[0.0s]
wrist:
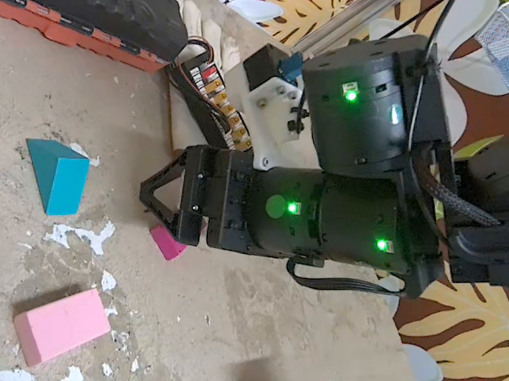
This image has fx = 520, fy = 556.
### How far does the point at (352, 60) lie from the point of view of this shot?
I'd estimate 11.2 inches.

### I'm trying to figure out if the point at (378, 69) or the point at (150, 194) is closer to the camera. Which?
The point at (378, 69) is nearer the lens.

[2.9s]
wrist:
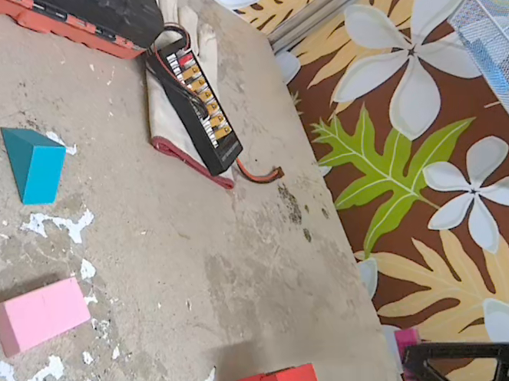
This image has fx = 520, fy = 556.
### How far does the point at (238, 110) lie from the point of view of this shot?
28.0 inches, roughly.

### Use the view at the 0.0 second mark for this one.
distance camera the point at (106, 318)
Somewhere near 14.0 inches.

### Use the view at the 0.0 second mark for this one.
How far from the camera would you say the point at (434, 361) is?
Close to 32.9 inches.

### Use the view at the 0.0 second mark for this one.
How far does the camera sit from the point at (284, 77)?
Roughly 16.1 inches from the viewpoint.

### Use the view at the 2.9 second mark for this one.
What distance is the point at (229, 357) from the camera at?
Depth: 18.3 inches.

